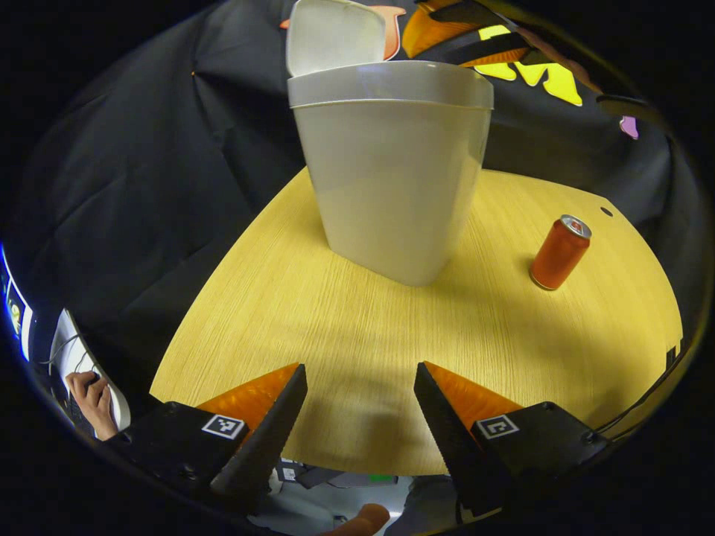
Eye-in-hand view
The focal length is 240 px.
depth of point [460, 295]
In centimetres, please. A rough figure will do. Roughly 28 cm.
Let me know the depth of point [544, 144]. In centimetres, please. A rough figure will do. Roughly 40 cm.
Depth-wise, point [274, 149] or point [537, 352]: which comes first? Point [537, 352].
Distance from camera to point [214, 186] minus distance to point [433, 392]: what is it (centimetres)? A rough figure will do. Roughly 44 cm.
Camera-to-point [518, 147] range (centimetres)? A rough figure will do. Roughly 44 cm.
